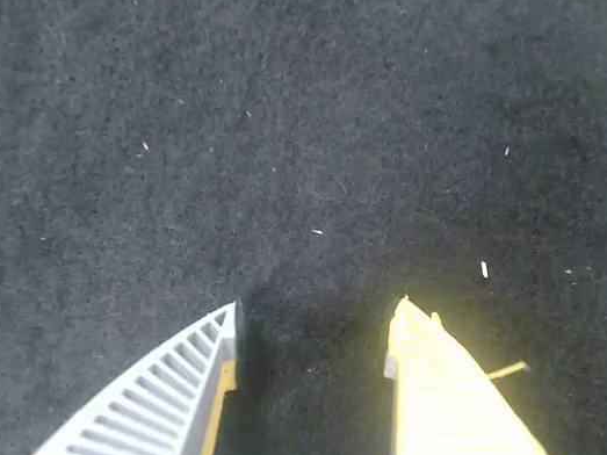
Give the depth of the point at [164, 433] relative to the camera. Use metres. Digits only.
0.084
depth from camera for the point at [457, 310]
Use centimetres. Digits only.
13.2
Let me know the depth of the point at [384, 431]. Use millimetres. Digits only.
129
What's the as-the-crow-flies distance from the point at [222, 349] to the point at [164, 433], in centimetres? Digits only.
2.5
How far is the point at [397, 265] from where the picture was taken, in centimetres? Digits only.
13.1
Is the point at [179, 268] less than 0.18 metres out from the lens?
Yep.
